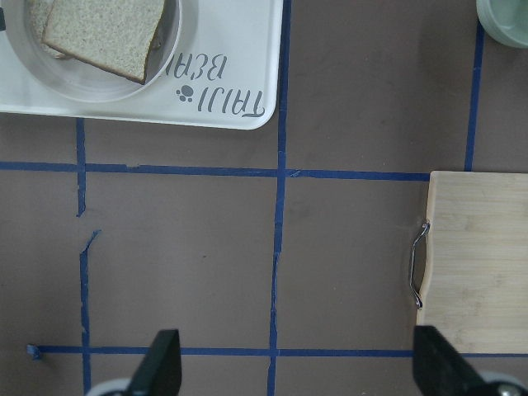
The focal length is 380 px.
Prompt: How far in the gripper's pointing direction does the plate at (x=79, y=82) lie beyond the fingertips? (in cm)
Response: 31.3 centimetres

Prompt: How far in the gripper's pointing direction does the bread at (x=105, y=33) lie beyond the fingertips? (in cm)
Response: 27.0 centimetres

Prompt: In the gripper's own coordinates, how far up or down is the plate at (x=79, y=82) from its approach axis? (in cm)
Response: 16.2 centimetres up

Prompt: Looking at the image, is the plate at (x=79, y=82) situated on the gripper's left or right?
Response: left

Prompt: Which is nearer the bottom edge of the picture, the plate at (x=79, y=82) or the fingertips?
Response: the fingertips

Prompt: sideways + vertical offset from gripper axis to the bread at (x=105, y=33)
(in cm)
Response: 18.3 centimetres left, 20.4 centimetres up

